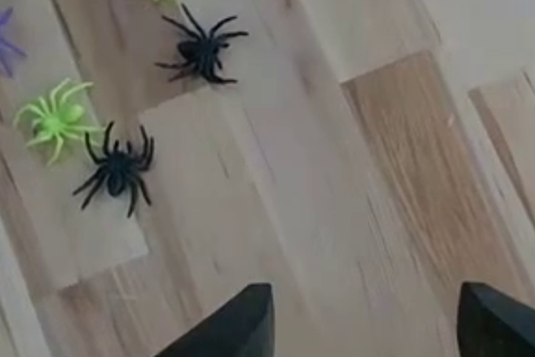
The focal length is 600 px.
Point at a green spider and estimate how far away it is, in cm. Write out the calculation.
Location: (56, 114)
Endpoints: (46, 95), (76, 141)
Size in pixels = √((76 - 46)² + (141 - 95)²) = 55 px
Physical size ≈ 2.1 cm
Distance = focal length · physical size / size in pixels = 600 · 2.1 / 55 = 22.9 cm
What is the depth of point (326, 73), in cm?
22.9
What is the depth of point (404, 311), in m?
0.217
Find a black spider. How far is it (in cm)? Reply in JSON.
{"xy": [201, 49], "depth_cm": 22.7}
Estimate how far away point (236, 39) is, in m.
0.230
